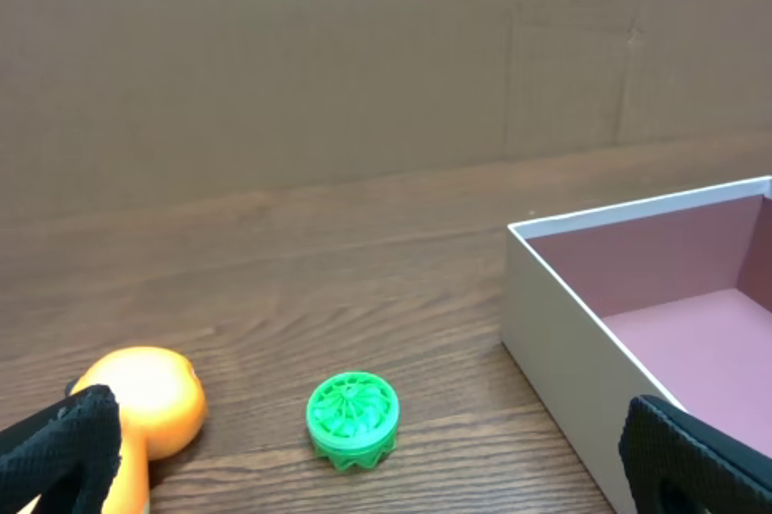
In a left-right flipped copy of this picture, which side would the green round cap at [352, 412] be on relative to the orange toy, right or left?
left
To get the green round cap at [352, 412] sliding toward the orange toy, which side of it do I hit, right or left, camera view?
right
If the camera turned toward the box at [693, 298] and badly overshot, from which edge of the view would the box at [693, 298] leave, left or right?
left
